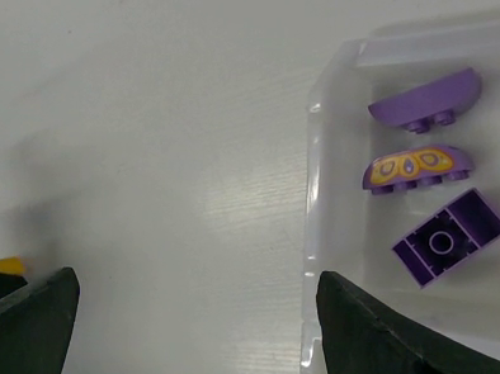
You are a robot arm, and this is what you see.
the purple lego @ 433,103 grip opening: 25 millimeters
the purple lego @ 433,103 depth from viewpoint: 295 millimeters
